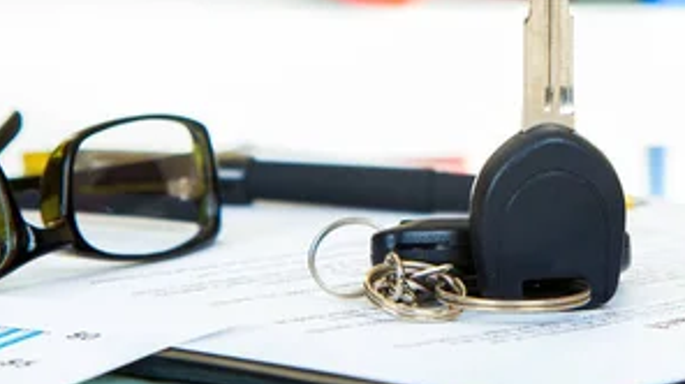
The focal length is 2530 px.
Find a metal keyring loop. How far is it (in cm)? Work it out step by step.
Pixel: (514, 304)
Endpoints: (436, 294), (588, 301)
Apparent size = √((588 - 436)² + (301 - 294)²) = 152 px
Real size ≈ 2.9 cm
Depth = focal length · real size / apparent size = 2530 · 2.9 / 152 = 48.3 cm
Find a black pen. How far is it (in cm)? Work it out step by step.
Pixel: (343, 186)
Endpoints: (221, 176), (468, 193)
Apparent size = √((468 - 221)² + (193 - 176)²) = 248 px
Real size ≈ 6.4 cm
Depth = focal length · real size / apparent size = 2530 · 6.4 / 248 = 65.3 cm
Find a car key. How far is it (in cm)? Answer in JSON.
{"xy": [549, 163], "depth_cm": 48.2}
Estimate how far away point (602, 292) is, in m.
0.491
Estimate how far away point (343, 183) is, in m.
0.648
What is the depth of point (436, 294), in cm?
49.0
